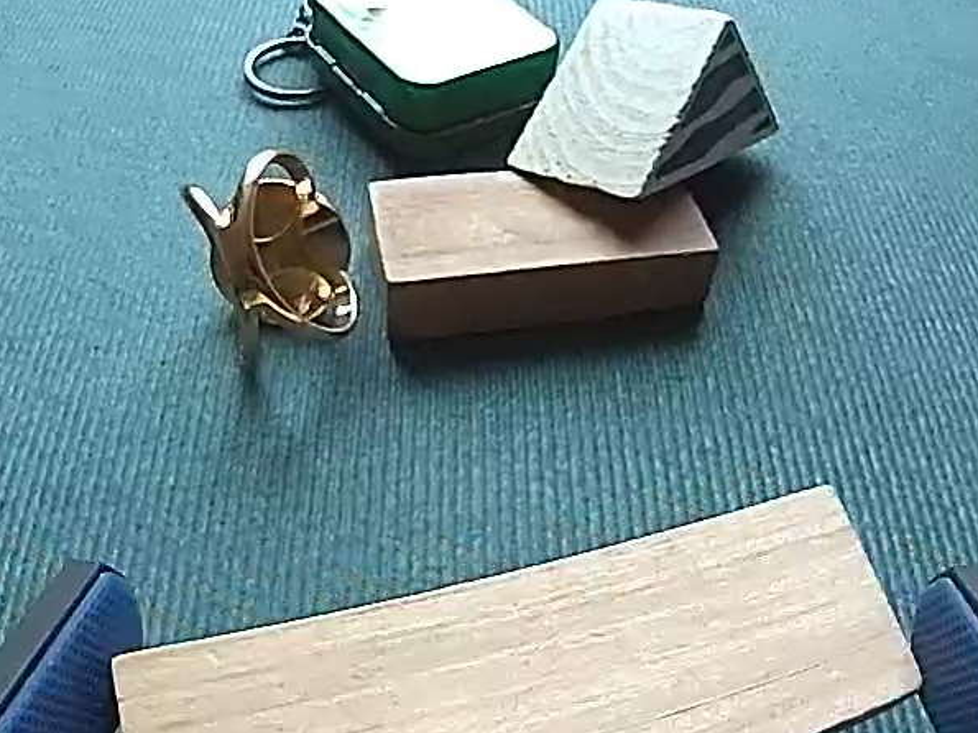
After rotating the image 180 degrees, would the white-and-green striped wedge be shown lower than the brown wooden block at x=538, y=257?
yes

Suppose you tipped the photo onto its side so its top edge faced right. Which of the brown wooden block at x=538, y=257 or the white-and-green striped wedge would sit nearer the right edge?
the white-and-green striped wedge

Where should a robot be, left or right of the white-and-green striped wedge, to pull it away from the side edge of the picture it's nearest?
left

